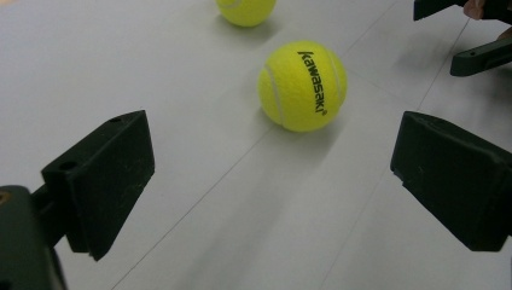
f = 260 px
(1) Does the tennis ball at (x=303, y=75) fit in 10 cm of space side to side?
1) Yes
2) No
Solution: 1)
(2) Say the depth of the tennis ball at (x=303, y=75).
1) 16.9 cm
2) 9.6 cm
Solution: 1)
